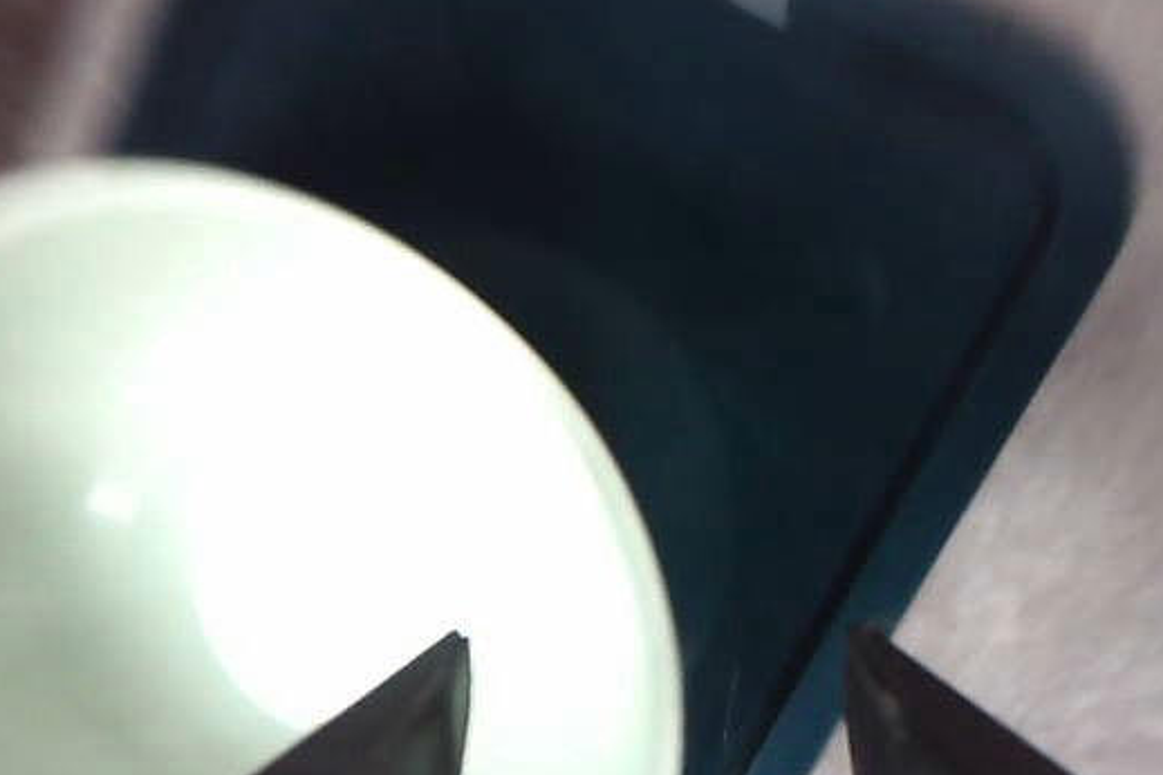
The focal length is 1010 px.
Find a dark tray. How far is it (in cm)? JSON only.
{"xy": [796, 209], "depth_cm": 17.0}
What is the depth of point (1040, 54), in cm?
16.1
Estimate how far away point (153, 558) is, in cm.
17.8
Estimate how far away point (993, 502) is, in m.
0.175
